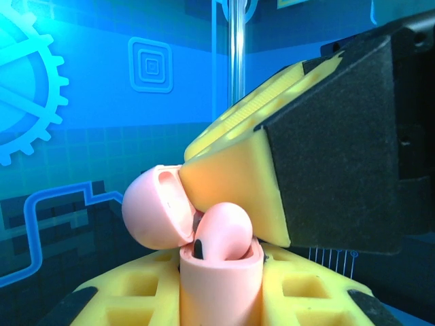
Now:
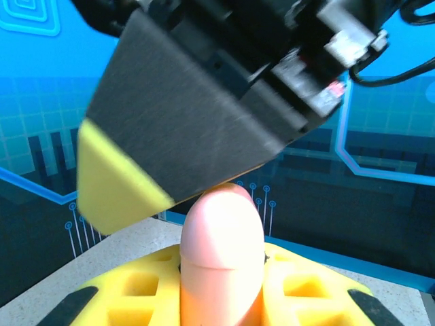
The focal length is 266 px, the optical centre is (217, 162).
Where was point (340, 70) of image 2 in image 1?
moved
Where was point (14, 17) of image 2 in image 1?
[144, 82]
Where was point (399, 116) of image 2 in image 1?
out of view
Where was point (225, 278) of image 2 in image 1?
moved
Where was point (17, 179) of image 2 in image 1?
hidden
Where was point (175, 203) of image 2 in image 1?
moved
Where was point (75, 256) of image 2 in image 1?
hidden
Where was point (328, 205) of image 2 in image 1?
[422, 265]
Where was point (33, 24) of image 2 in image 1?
[155, 85]
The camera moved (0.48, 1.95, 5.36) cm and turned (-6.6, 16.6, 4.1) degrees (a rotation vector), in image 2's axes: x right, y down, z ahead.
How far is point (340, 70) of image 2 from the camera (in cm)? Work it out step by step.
Same point in image 1: it moved, so can't triangulate
Depth by eye: about 7.4 cm
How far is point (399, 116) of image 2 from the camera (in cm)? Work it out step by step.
Same point in image 1: out of view, so can't triangulate
Depth by eye: about 51.2 cm
